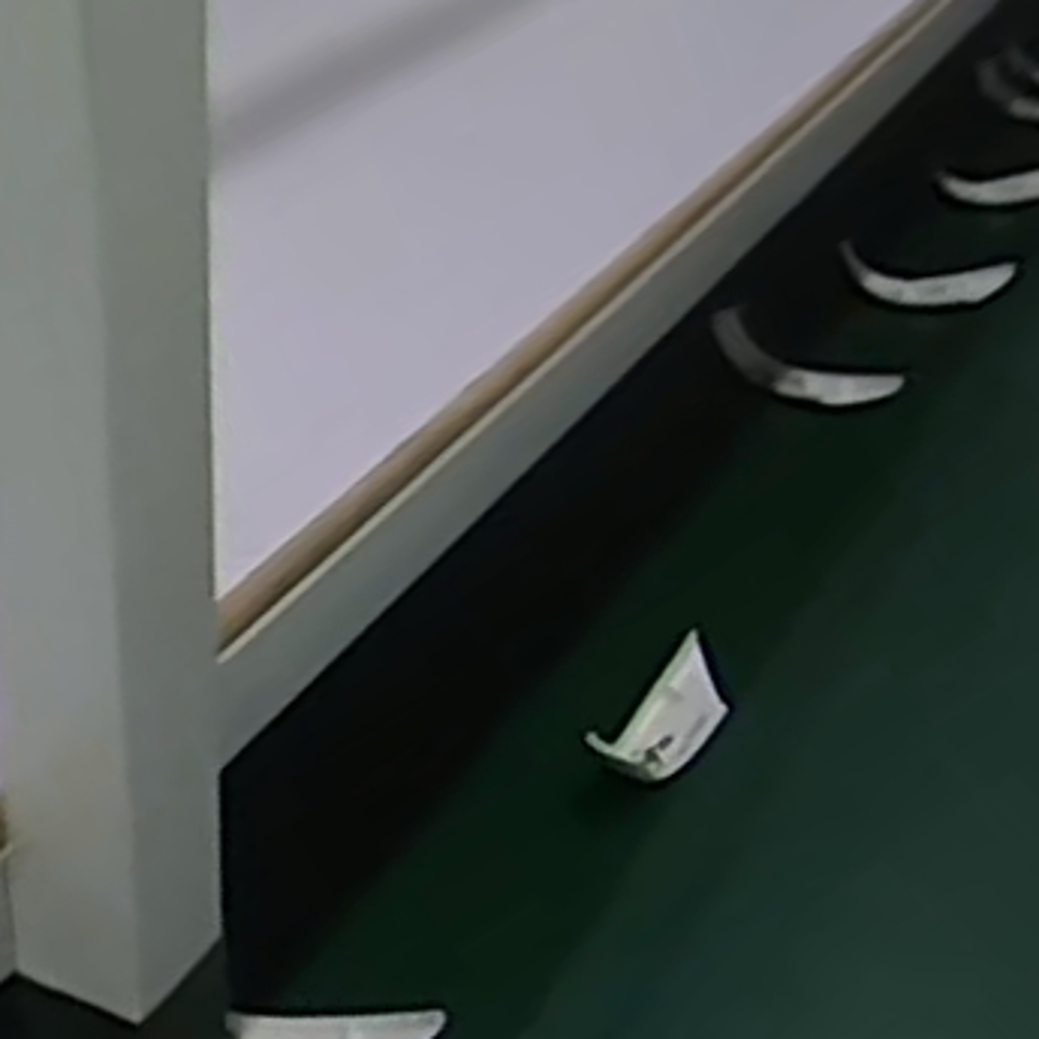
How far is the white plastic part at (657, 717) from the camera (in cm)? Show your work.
Edge pixels: (701, 635), (587, 749)
Real span ≈ 10.9 cm
Span in the image = √((701 − 587)² + (749 − 635)²) = 161 px
Focal length ≈ 1800 px
Depth = focal length × real span ÷ span in the image = 1800 × 10.9 ÷ 161 = 121.9 cm
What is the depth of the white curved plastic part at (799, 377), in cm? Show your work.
Edge pixels: (711, 316), (898, 393)
Real span ≈ 17.9 cm
Span in the image = √((898 − 711)² + (393 − 316)²) = 202 px
Depth = focal length × real span ÷ span in the image = 1800 × 17.9 ÷ 202 = 159.5 cm
